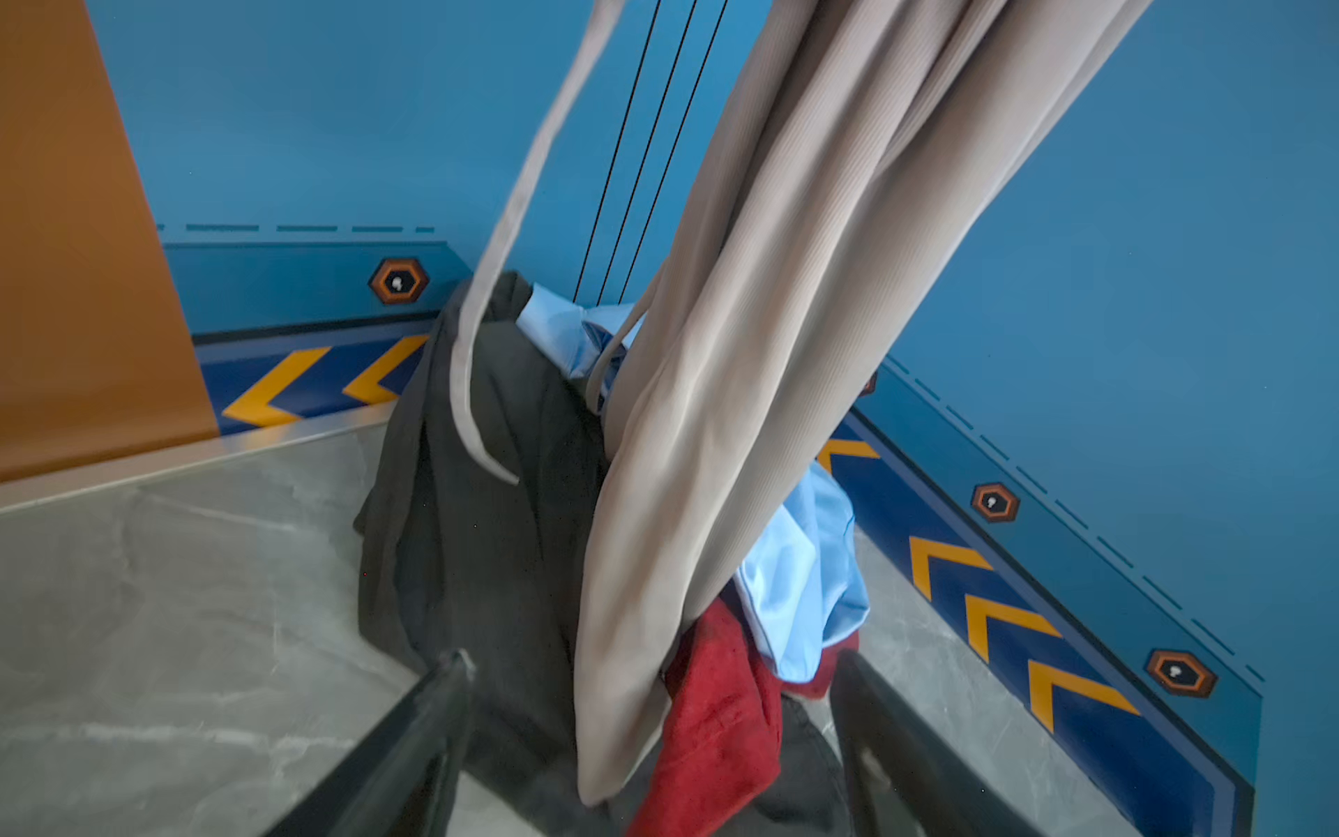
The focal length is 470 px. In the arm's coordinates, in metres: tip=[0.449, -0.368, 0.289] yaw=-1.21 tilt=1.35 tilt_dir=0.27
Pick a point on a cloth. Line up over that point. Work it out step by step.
Cloth: at (890, 109)
Going straight down, the gripper lands: below the picture
Offset right in the picture ≈ 0.026 m
Offset up in the picture ≈ 0.092 m
Picture right, in the arm's axes = (cos(yaw), sin(yaw)) = (cos(-1.21), sin(-1.21)) = (0.353, -0.936)
Picture up, in the arm's axes = (-sin(yaw), cos(yaw)) = (0.936, 0.353)
Move = offset right * picture right + offset up * picture up = 0.026 * (0.353, -0.936) + 0.092 * (0.936, 0.353) = (0.095, 0.008) m
Goal = tip + move = (0.449, -0.368) + (0.095, 0.008) = (0.544, -0.360) m
Distance to move = sqrt(0.095^2 + 0.008^2) = 0.095 m
Lined up before moving (within 0.02 m)? 0.095 >= 0.02, so no
